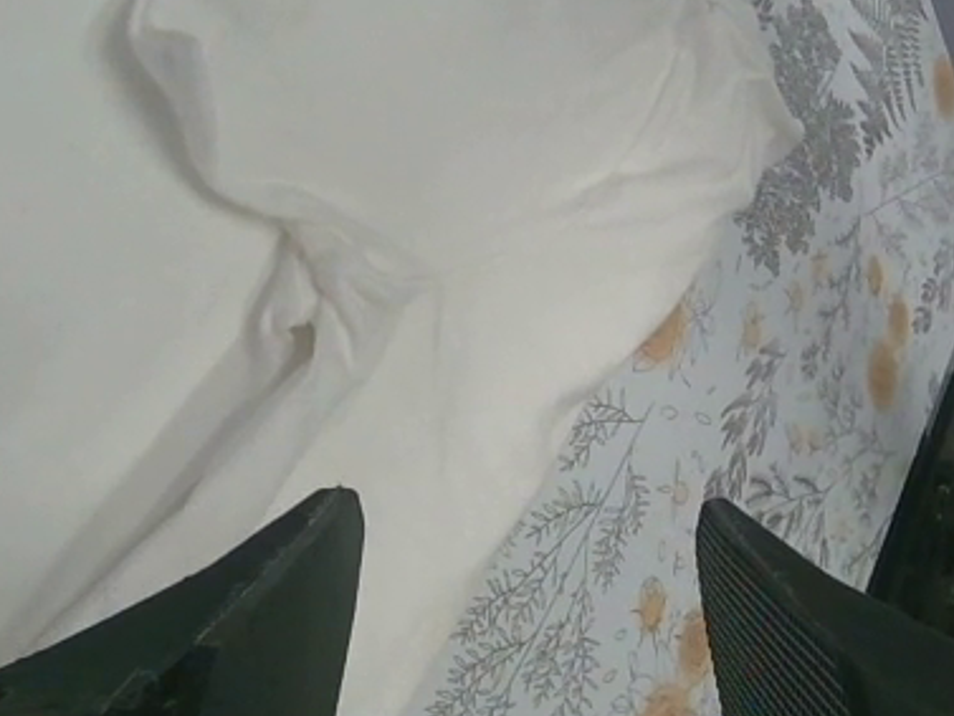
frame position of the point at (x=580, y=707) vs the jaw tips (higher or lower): Lower
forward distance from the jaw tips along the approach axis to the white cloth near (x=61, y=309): 0.075 meters
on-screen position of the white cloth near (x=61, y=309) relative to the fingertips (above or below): Above
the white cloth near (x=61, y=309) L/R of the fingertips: Left
